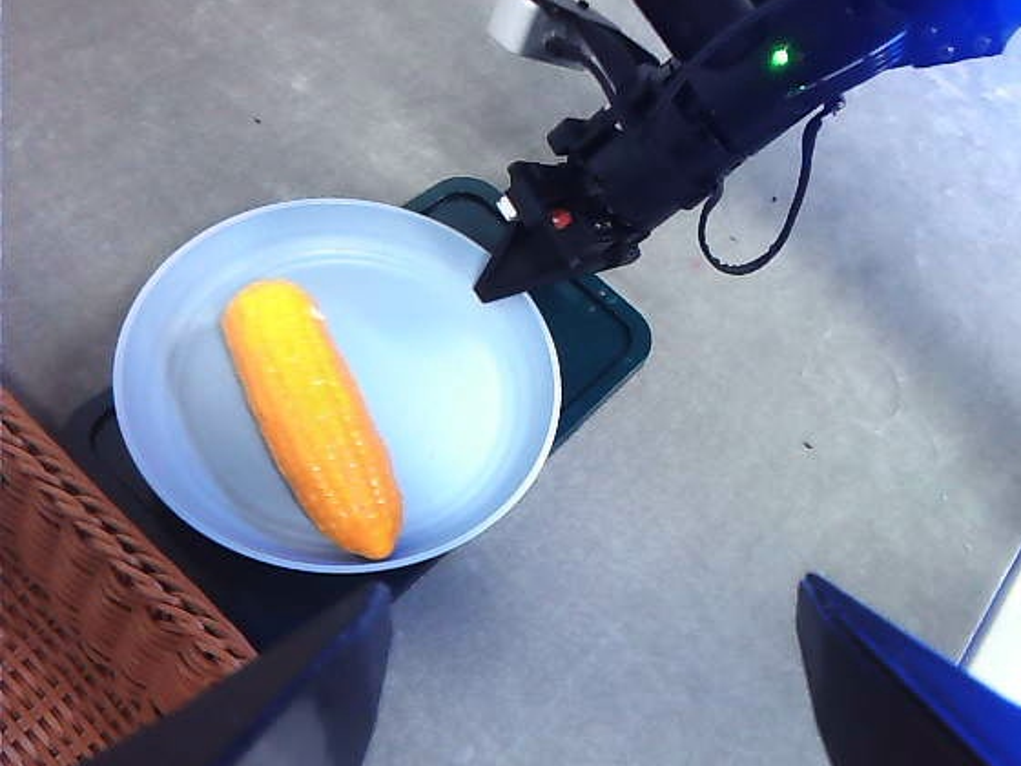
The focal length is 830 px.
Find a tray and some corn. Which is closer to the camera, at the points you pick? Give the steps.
Tray: pixel (613, 329), depth: about 49.0 cm
Corn: pixel (310, 416), depth: about 37.6 cm
Comparison: 37.6 < 49.0
Answer: corn
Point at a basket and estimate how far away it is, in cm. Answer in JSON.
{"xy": [73, 639], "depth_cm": 33.6}
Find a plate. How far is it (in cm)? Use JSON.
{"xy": [456, 363], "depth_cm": 45.1}
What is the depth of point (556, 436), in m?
0.446
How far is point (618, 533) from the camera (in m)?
0.431
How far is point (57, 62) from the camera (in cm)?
49.3
